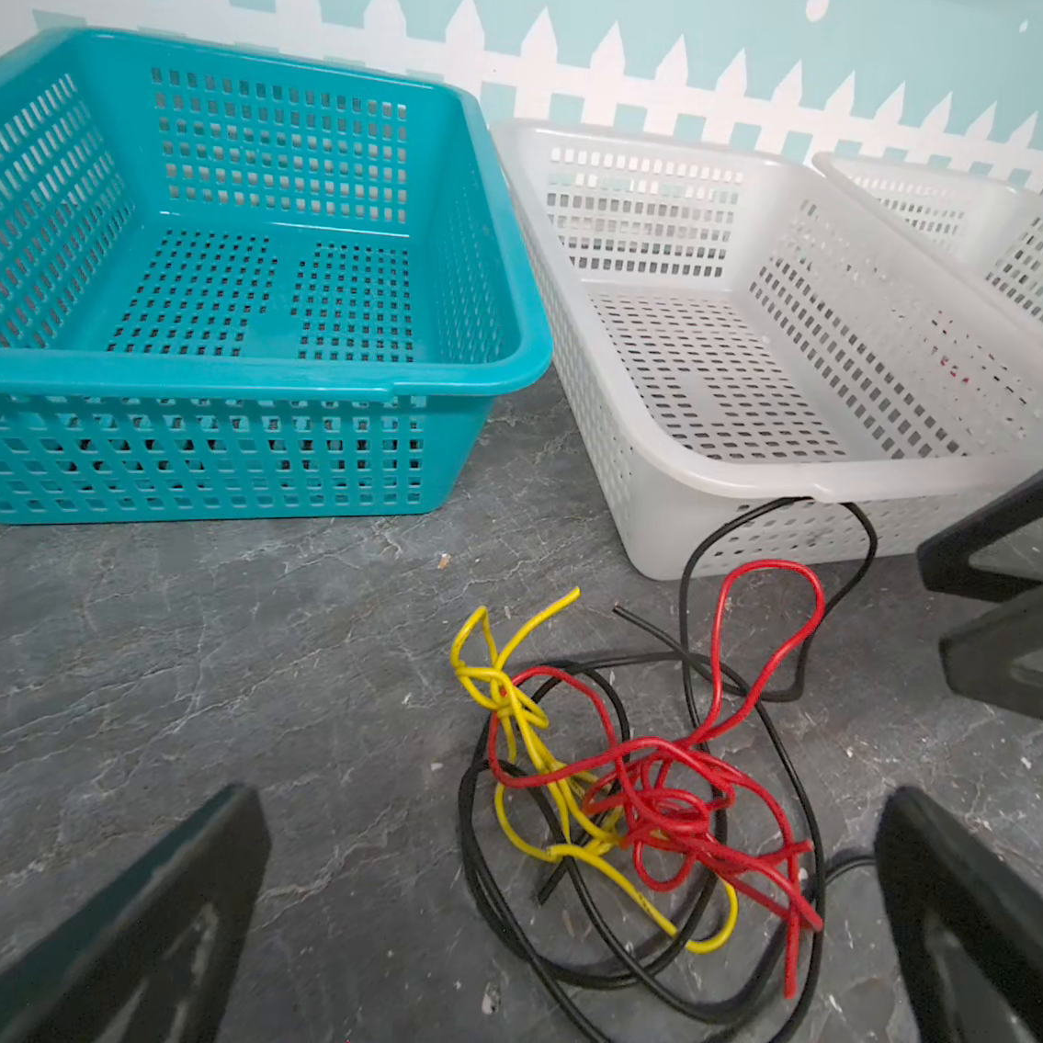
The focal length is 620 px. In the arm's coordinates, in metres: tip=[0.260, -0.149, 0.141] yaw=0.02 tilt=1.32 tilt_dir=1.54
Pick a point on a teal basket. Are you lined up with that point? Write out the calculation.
Teal basket: pixel (161, 282)
Spot straight below the gripper: (473, 1019)
Offset right in the image ~ -0.237 m
Offset up in the image ~ 0.337 m
Image right, in the arm's axes = (cos(yaw), sin(yaw)) = (cos(0.02), sin(0.02)) = (1.000, 0.020)
Image up, in the arm's axes = (-sin(yaw), cos(yaw)) = (-0.020, 1.000)
Move = offset right * image right + offset up * image up = -0.237 * (1.000, 0.020) + 0.337 * (-0.020, 1.000) = (-0.244, 0.332) m
Target = tip + move = (0.260, -0.149) + (-0.244, 0.332) = (0.016, 0.183) m
Length of the move = sqrt((-0.244)**2 + 0.332**2) = 0.412 m
Lined up (within 0.02 m)? 0.412 >= 0.02, so no
